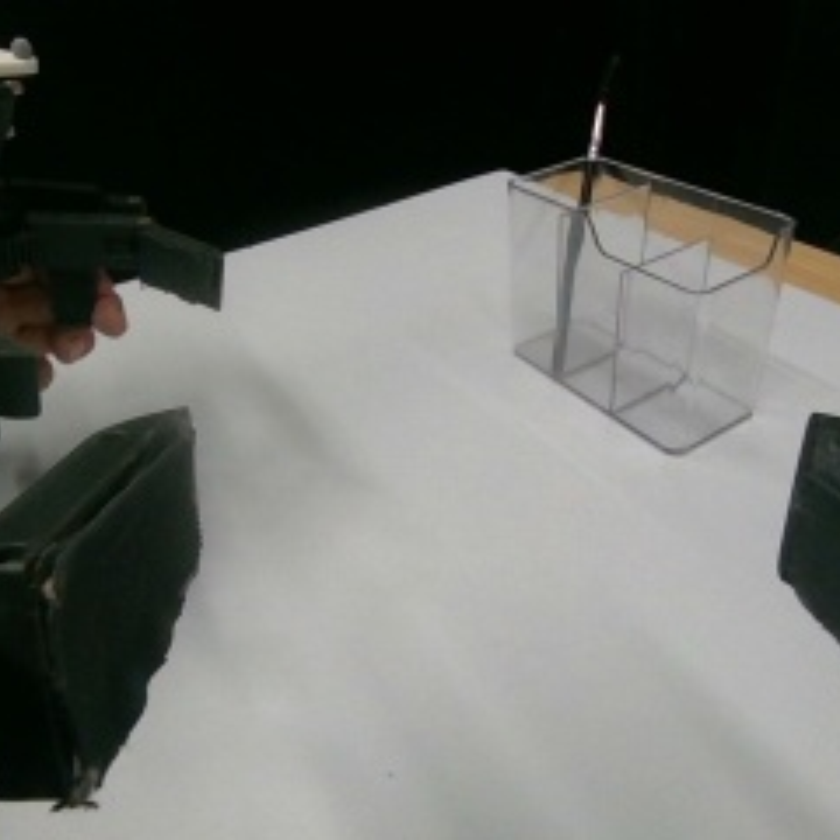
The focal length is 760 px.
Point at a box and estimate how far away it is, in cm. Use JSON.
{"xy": [642, 358], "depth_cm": 34.9}
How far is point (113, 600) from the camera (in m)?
0.073
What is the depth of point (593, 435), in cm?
37.5
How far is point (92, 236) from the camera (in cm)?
29.9
